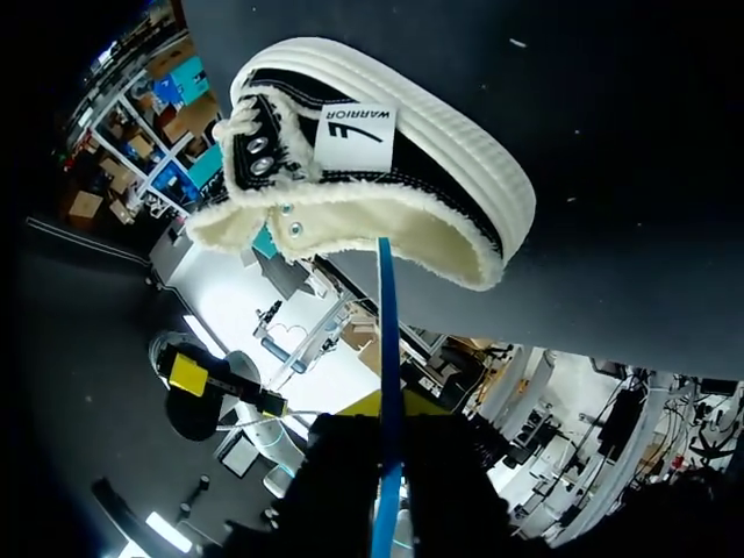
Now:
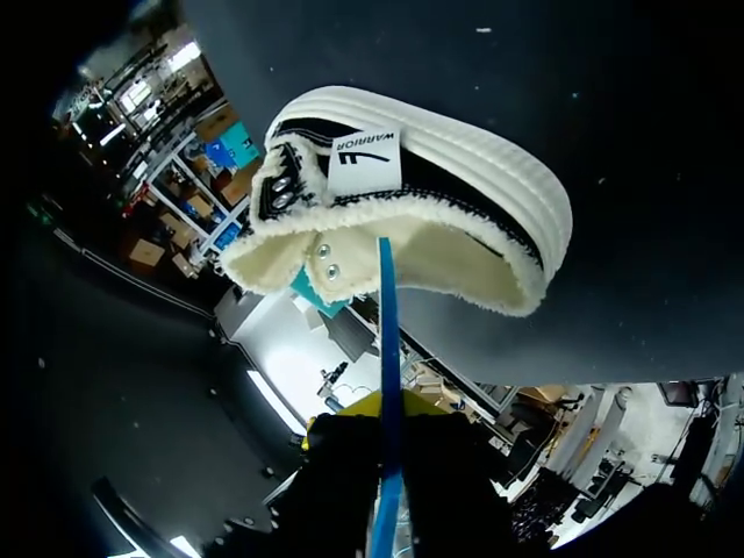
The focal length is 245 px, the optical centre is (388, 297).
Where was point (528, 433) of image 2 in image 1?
[457, 376]
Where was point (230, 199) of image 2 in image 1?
[171, 136]
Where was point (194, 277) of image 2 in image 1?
[131, 222]
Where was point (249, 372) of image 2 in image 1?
[185, 317]
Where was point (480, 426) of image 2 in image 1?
[411, 366]
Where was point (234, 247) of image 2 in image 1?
[205, 213]
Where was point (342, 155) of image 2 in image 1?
[332, 125]
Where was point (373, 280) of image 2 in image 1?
[338, 242]
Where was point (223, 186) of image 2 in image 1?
[166, 123]
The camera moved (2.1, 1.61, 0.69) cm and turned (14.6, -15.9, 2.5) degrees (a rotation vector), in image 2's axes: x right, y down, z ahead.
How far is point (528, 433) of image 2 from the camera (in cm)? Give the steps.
Match in image 1: (457, 376)
Lens distortion: too large to triangulate
Depth ~ 175.6 cm
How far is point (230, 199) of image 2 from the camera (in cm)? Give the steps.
Match in image 1: (171, 136)
Lens distortion: too large to triangulate
Depth ~ 230.2 cm
